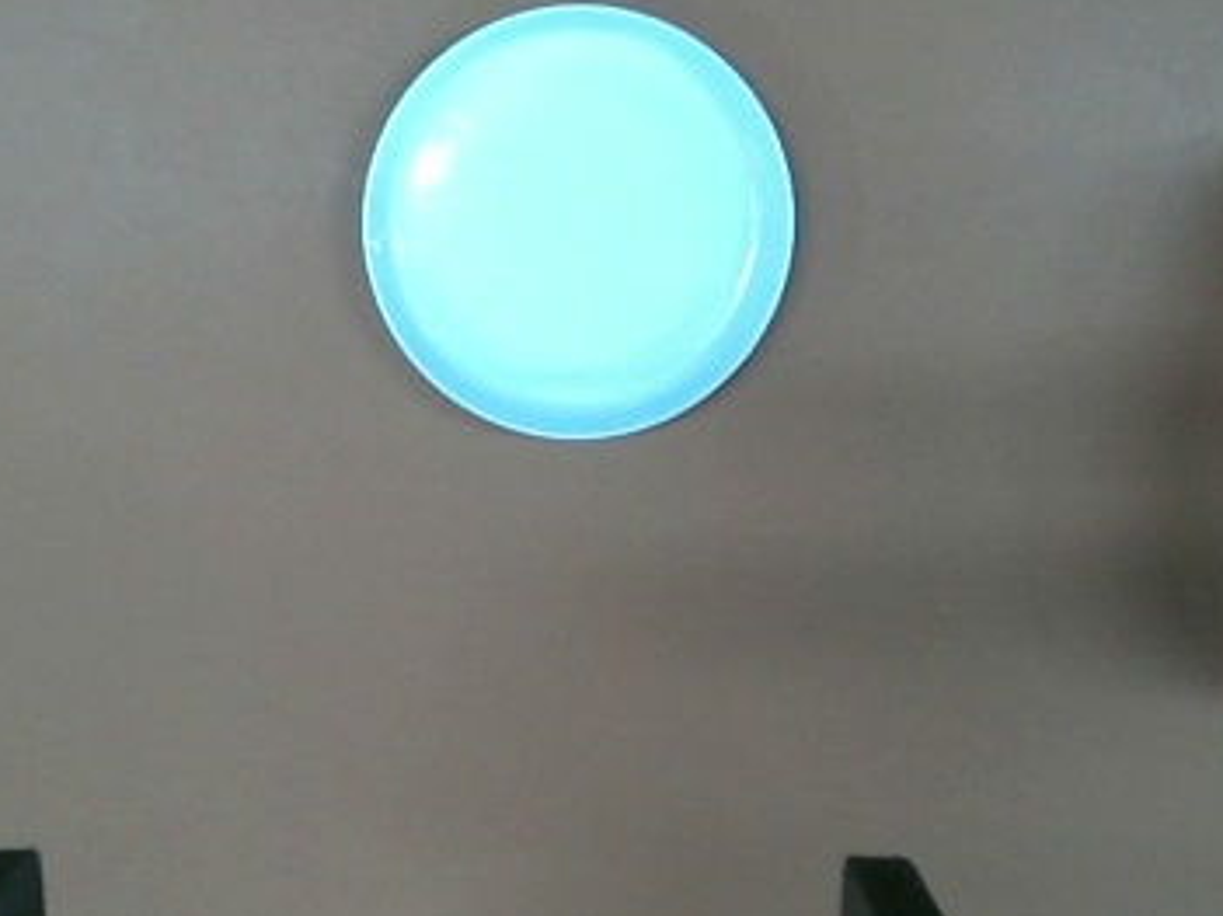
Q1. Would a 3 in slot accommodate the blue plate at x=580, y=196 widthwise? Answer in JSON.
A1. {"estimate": false}

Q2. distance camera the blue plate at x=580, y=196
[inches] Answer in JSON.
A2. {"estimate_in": 23.3}

